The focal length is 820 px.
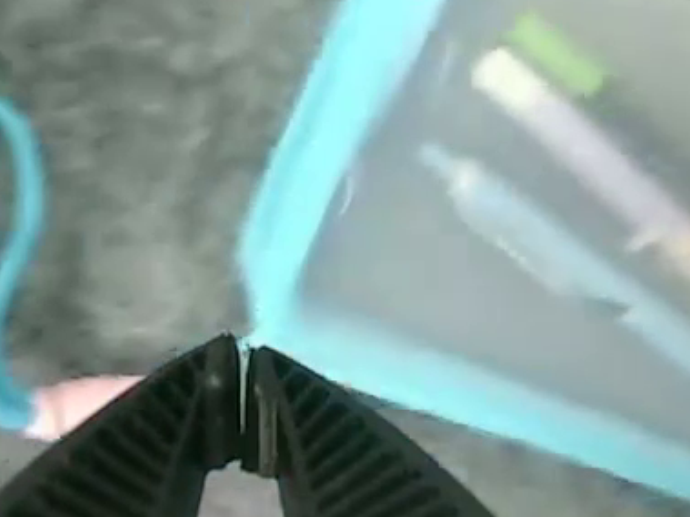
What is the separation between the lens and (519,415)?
0.836 ft

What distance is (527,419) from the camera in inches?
10.05

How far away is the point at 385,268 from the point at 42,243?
9.7 centimetres

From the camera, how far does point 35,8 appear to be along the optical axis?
0.210m

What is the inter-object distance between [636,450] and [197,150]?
16.3 centimetres

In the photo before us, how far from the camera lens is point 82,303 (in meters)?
0.233

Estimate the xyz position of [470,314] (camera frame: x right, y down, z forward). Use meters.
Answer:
(0.037, 0.016, 0.246)

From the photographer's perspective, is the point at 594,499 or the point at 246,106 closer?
the point at 246,106

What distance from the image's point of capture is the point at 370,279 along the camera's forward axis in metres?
0.240

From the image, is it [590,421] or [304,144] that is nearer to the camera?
[304,144]

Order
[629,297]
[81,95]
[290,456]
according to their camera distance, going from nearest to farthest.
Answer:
[290,456] → [81,95] → [629,297]

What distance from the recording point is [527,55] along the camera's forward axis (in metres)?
0.227

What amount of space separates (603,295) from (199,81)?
0.440ft

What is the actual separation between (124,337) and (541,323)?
0.124m

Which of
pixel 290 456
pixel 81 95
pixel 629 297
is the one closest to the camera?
pixel 290 456

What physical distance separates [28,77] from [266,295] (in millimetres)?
88

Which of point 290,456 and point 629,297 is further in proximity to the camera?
point 629,297

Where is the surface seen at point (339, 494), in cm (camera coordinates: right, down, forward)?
(-0.1, 2.8, 10.0)

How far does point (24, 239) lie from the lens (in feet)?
0.733

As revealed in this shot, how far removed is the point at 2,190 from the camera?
0.222 m

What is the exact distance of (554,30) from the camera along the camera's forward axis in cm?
22.6

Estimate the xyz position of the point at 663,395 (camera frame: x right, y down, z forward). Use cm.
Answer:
(9.8, 4.2, 26.1)

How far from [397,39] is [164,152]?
71mm
